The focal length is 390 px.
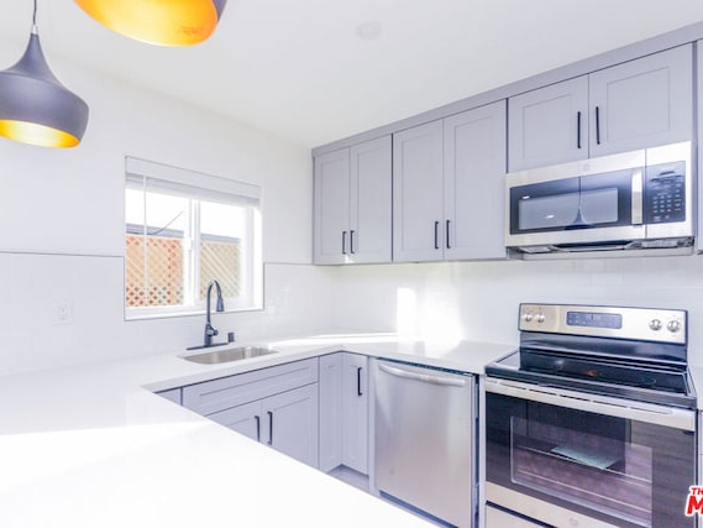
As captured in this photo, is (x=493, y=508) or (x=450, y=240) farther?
(x=450, y=240)

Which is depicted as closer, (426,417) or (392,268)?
(426,417)

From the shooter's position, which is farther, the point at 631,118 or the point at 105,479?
the point at 631,118

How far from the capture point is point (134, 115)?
82.7 inches

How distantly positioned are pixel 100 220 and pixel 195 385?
100 centimetres

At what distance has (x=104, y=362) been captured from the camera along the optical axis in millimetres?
1908

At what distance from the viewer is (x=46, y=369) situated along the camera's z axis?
176 centimetres

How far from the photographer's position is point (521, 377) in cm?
169

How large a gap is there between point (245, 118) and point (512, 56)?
5.30ft

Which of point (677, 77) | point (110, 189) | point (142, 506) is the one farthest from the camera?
point (110, 189)

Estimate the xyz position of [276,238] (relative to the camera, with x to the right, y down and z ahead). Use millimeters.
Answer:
(-552, -189, 2853)

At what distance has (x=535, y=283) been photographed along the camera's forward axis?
7.48 ft

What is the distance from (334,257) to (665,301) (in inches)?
77.6

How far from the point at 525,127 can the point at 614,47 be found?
474mm

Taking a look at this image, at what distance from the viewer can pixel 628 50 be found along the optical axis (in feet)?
5.75

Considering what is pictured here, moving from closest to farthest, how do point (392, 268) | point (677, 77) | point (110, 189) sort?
1. point (677, 77)
2. point (110, 189)
3. point (392, 268)

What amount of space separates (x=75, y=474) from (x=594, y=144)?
7.34ft

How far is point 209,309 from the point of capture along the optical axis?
2.36m

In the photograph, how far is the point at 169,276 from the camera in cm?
236

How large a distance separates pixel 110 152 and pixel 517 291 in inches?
93.8

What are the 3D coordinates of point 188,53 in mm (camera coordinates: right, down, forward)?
(-755, -971, 1801)

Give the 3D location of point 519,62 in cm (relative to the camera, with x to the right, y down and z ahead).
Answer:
(81, -97, 189)

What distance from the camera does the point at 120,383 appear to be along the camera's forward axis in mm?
1526
